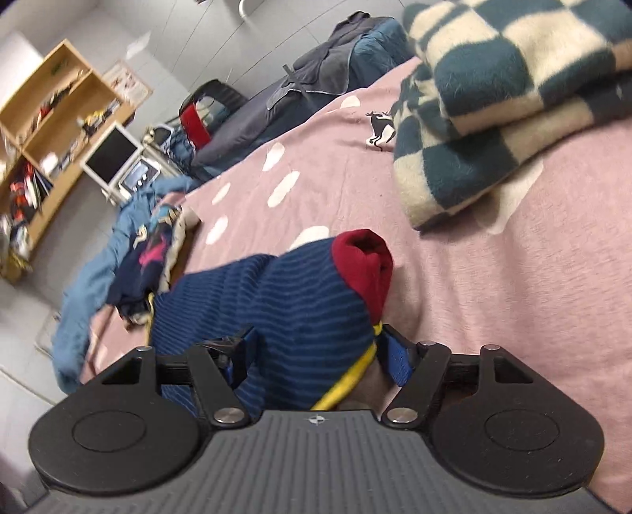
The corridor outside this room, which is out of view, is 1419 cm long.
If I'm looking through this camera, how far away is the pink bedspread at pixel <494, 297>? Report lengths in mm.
117 millimeters

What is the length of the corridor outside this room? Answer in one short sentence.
The corridor is 1419 cm long.

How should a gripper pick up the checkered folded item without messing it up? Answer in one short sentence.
Grip all of its layers together and lift it slowly so that it stays folded.

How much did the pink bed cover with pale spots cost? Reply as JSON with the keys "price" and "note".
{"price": null, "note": "The photo can't show what it cost."}

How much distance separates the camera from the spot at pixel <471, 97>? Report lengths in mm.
109 millimeters

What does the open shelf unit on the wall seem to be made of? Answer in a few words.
Light-coloured wood

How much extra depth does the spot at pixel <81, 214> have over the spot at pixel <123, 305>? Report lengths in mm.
1047 millimeters

